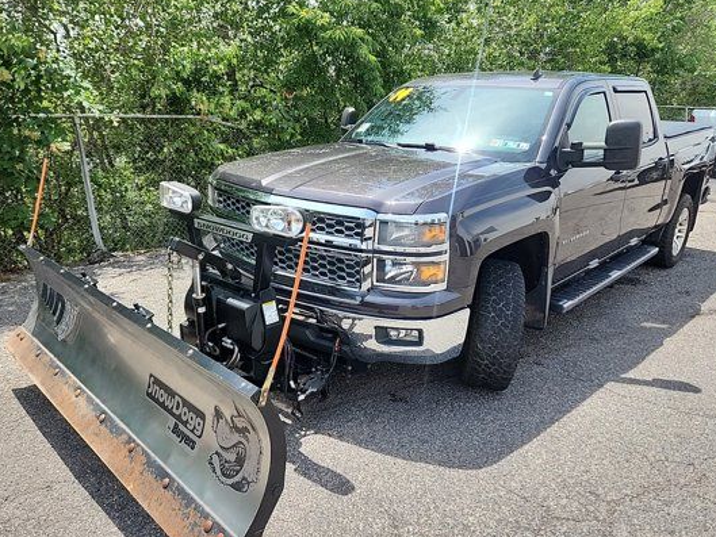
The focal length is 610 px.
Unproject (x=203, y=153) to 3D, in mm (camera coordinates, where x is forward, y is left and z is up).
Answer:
(7590, 1894, 1409)

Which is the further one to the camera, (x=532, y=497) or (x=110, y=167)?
(x=110, y=167)

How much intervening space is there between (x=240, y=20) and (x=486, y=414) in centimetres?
626

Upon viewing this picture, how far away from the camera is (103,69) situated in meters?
7.31

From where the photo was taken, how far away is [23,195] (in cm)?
595

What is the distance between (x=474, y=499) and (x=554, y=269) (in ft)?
6.36

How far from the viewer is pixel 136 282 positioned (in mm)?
5984

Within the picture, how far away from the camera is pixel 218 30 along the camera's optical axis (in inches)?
315

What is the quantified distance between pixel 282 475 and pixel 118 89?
251 inches

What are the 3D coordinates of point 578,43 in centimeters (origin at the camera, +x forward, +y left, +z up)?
(1222, -438, 445)

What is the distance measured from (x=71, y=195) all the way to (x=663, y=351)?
603 cm

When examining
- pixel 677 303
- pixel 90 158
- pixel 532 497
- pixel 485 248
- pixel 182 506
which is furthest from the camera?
pixel 90 158

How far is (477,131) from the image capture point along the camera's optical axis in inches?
170

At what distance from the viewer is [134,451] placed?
2689 mm

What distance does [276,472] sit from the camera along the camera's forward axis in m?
2.16

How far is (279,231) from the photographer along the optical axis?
276cm

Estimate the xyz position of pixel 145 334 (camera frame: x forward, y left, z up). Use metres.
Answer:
(2.71, 0.94, -0.29)

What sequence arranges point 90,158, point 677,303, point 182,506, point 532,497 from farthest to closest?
point 90,158 > point 677,303 > point 532,497 > point 182,506

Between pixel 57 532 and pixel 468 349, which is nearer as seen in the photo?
pixel 57 532

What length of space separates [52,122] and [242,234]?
414cm

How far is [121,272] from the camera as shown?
20.7ft

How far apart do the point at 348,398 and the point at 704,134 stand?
5.73 metres

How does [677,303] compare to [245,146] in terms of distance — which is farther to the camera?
[245,146]
